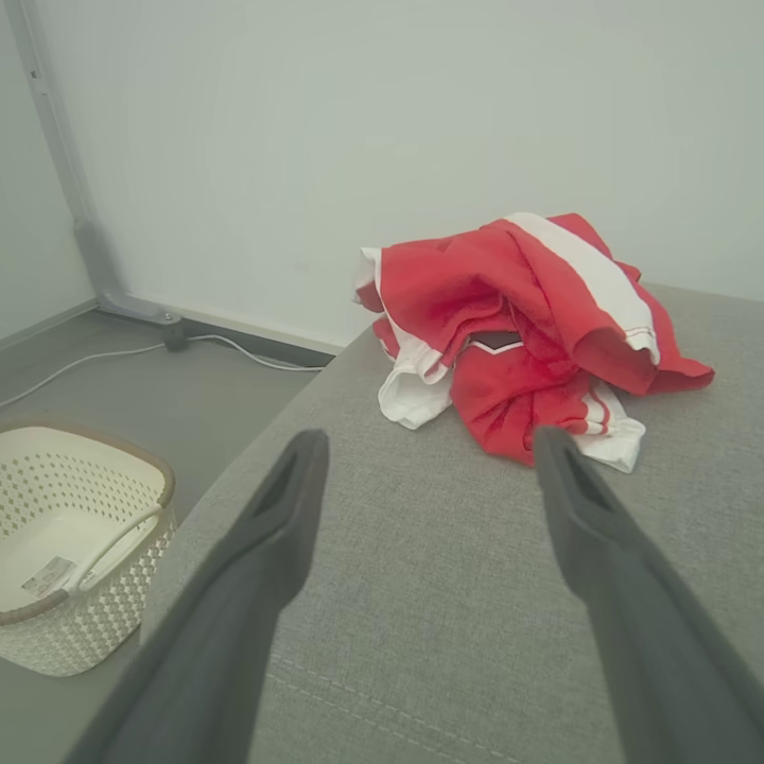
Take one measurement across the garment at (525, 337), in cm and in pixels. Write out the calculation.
True size: about 21.4 cm
Endpoints: (373, 326), (677, 349)
Apparent size = sqrt((677 - 373)^2 + (349 - 326)^2) = 305 px
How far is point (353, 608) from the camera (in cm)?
24.5
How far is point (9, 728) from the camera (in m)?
0.53
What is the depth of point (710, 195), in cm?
64.8
